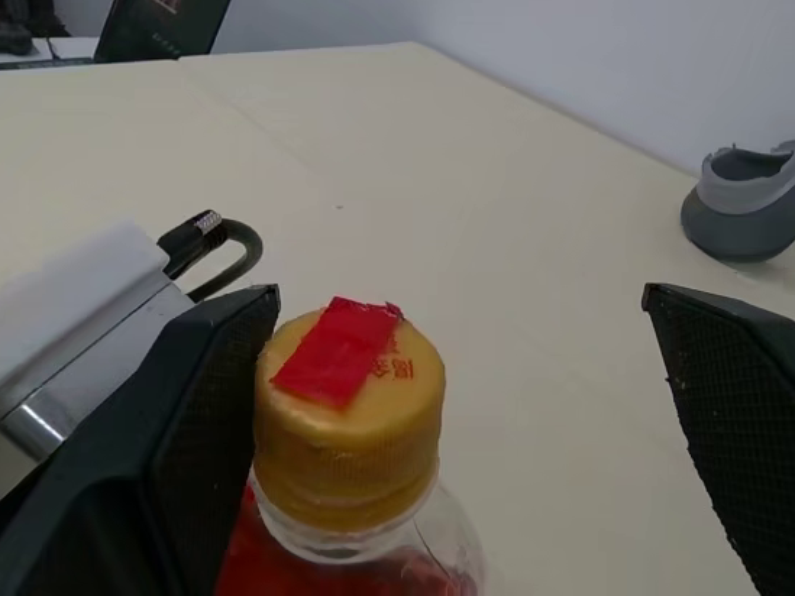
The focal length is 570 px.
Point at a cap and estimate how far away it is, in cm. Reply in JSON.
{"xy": [348, 399], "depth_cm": 8.1}
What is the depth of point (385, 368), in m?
0.087
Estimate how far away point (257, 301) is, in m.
0.088
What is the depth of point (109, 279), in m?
0.107
